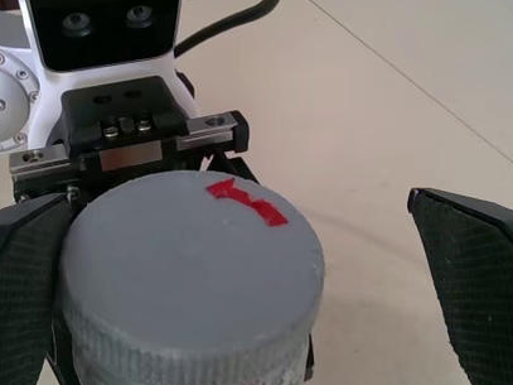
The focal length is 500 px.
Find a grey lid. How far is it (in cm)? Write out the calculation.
Location: (189, 294)
Edge pixels: (62, 280), (323, 280)
Apparent span = 323 − 62 = 261 px
Actual span ≈ 4.4 cm
Distance = focal length × actual span ÷ apparent span = 500 × 4.4 ÷ 261 = 8.4 cm
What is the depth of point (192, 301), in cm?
7.8
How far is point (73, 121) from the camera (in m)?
0.147
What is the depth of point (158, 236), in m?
0.090
